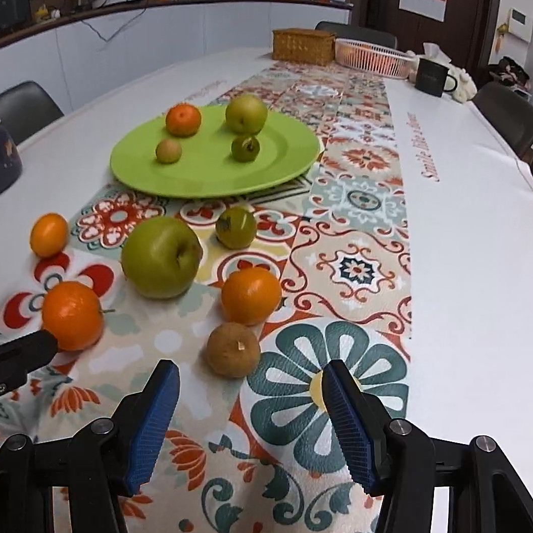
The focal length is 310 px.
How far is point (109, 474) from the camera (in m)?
0.06
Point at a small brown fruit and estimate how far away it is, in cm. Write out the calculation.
Position in the image: (233, 348)
Opposite edges: (207, 343), (259, 358)
Apparent size = √((259 - 207)² + (358 - 343)²) = 54 px
Physical size ≈ 2.7 cm
Distance = focal length × physical size / apparent size = 310 × 2.7 / 54 = 15.5 cm
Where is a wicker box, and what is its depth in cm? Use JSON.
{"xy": [295, 44], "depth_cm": 67.1}
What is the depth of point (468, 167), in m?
0.34
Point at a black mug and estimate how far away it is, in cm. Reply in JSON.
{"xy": [432, 74], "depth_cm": 57.7}
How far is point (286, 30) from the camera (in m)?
0.71
